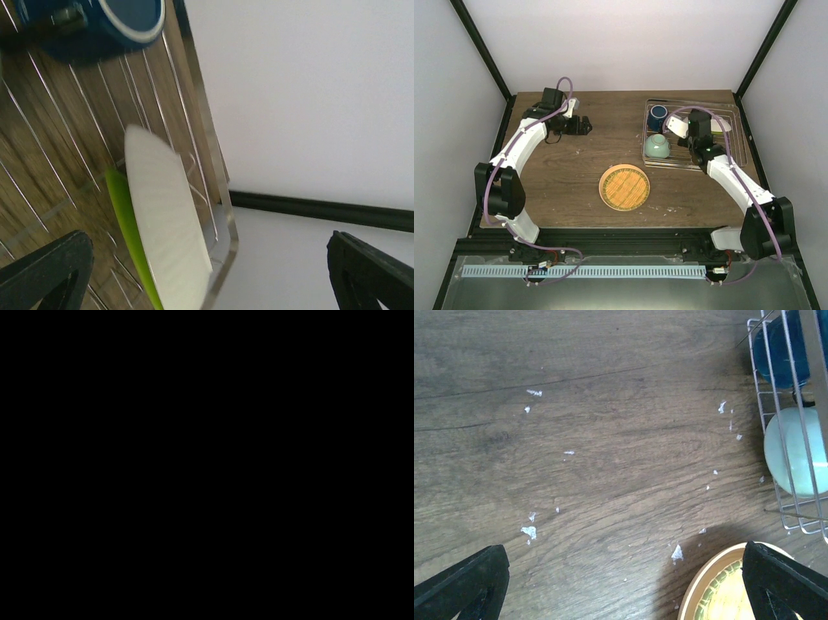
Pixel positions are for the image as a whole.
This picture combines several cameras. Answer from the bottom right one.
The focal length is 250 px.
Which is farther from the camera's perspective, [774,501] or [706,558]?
[774,501]

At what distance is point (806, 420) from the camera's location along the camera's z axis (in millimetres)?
289

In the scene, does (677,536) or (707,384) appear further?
(707,384)

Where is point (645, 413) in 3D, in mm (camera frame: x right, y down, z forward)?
(26, -63, 299)

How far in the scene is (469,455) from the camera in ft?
0.769

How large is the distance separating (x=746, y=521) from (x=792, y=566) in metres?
0.284

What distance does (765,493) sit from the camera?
13.51 inches

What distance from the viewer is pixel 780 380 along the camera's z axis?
0.309 m

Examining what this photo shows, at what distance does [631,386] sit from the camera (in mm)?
297

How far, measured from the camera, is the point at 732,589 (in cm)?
28.6

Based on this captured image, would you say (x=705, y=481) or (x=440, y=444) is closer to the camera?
(x=440, y=444)

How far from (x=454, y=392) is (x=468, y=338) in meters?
0.057

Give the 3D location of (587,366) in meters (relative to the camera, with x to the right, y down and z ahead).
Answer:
(-0.041, -0.113, 0.282)

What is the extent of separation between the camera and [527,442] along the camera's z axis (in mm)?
253

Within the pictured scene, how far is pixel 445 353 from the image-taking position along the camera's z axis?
0.238 metres

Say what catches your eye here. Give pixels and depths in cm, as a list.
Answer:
- mug [783, 349]: 29.1 cm
- bowl [796, 458]: 28.4 cm

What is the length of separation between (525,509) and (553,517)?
27 mm

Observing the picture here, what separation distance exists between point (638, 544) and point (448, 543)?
0.180 m
